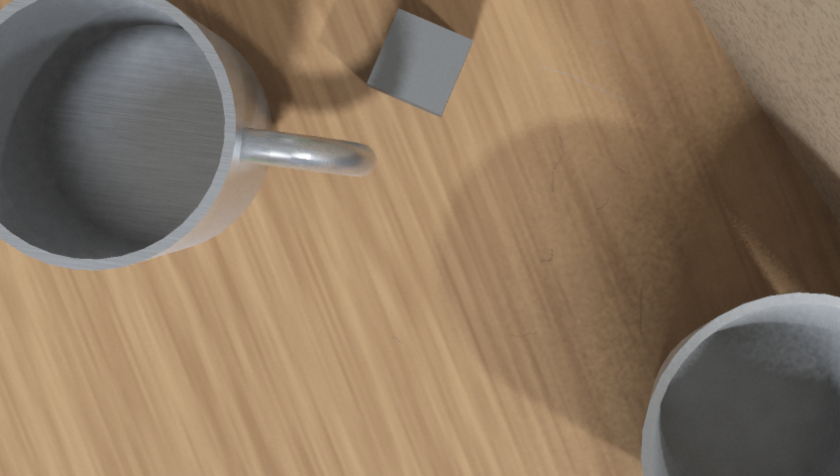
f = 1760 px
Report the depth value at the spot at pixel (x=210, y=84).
0.579 metres.
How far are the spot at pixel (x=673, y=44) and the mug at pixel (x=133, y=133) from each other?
0.181 metres.
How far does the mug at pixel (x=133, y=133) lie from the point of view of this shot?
0.580 metres.
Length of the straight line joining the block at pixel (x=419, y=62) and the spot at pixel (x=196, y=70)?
0.077 metres.
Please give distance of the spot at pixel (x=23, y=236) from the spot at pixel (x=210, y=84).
0.119 metres.
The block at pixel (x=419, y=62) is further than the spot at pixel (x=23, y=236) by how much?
0.078 metres.
